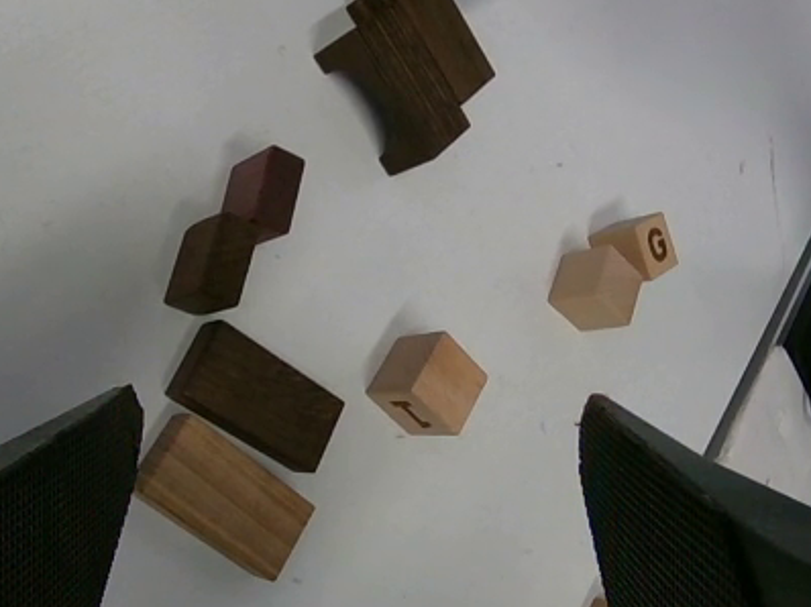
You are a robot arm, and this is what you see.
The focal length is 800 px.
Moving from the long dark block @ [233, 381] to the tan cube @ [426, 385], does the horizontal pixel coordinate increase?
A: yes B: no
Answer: A
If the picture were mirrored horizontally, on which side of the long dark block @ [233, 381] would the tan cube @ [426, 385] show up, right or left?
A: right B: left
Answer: B
